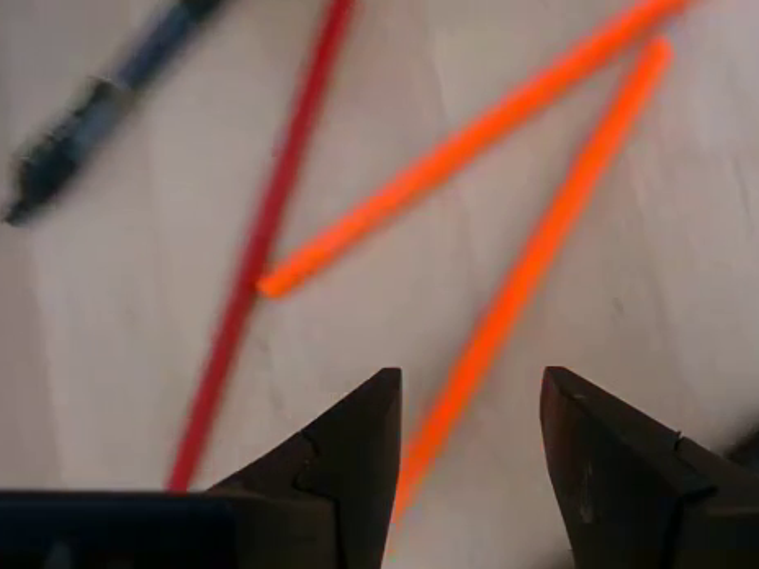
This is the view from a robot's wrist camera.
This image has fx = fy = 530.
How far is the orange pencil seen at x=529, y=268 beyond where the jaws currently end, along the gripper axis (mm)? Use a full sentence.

The approach depth from the fingertips to the orange pencil seen at x=529, y=268 is about 45 mm.

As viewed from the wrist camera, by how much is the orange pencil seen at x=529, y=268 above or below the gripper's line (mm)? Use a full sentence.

The gripper-frame vertical offset from the gripper line to the orange pencil seen at x=529, y=268 comes out to 13 mm up.

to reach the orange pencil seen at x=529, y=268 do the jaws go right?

Yes

